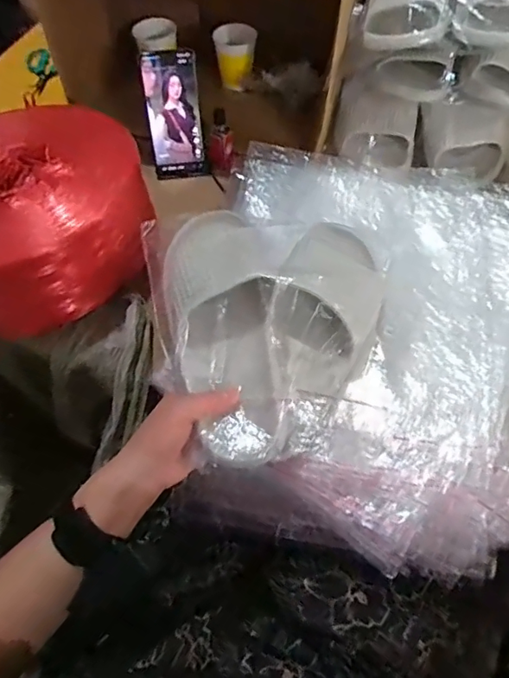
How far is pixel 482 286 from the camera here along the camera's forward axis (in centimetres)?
57.6

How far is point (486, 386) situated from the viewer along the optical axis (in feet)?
1.65

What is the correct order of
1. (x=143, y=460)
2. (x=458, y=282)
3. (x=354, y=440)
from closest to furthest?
1. (x=143, y=460)
2. (x=354, y=440)
3. (x=458, y=282)

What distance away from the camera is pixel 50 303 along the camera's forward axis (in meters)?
0.57

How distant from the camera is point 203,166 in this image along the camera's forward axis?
0.74m

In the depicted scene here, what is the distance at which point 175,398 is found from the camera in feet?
1.48

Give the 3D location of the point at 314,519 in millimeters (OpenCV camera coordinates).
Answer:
(60, 180, 503)

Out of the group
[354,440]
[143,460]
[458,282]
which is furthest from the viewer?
[458,282]

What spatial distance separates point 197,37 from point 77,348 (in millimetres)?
608

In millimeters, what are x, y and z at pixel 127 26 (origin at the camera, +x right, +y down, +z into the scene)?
(-197, -485, 756)

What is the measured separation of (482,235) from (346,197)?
0.569ft

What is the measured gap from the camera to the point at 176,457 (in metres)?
0.45

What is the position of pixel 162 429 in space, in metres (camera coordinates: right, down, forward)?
(-0.081, 0.080, 0.438)

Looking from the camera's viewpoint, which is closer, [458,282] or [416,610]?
[416,610]

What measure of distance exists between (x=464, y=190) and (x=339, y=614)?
1.716ft

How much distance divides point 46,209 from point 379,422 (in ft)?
1.36

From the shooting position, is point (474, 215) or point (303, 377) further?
point (474, 215)

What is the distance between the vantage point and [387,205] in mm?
642

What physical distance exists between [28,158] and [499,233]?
56.3cm

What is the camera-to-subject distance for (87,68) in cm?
73.9

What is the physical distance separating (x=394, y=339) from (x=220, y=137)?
0.38 metres

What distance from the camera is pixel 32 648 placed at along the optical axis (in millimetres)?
432

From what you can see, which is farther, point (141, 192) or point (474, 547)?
point (141, 192)
